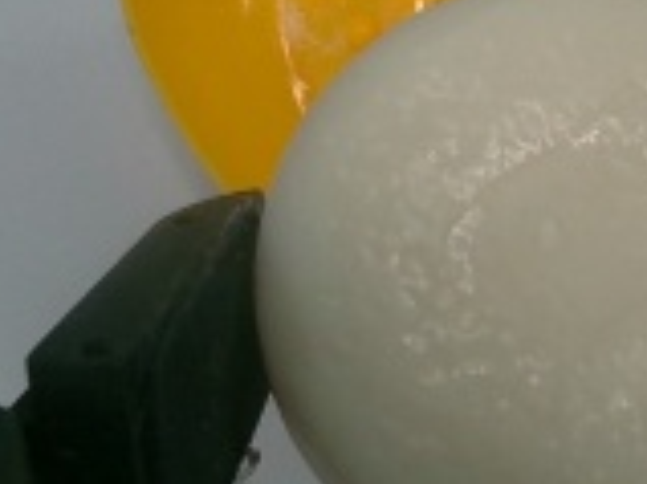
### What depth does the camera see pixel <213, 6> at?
16.9 centimetres

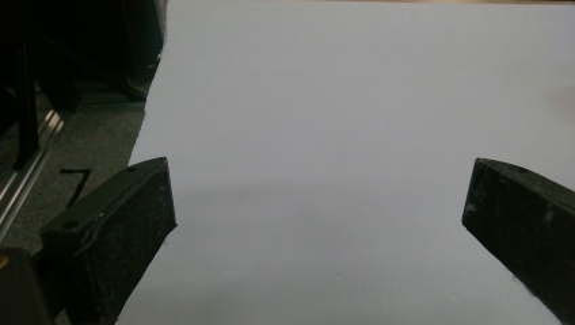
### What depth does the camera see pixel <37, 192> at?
99.0 centimetres

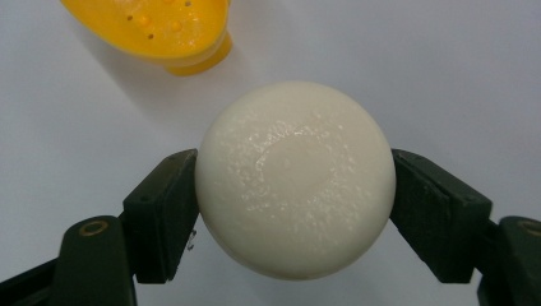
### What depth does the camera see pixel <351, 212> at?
7.0 centimetres

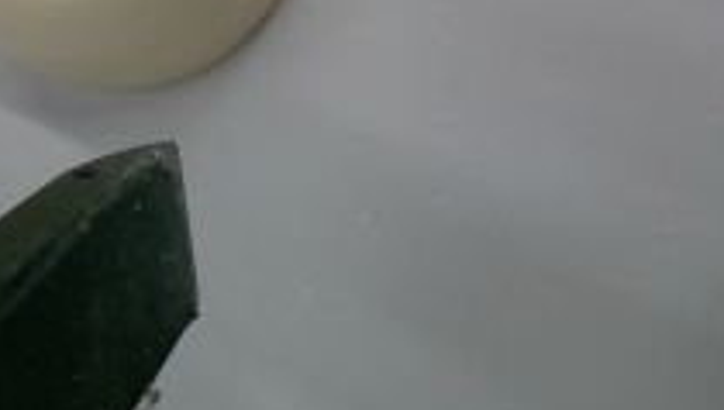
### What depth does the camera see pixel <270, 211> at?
13.8 centimetres

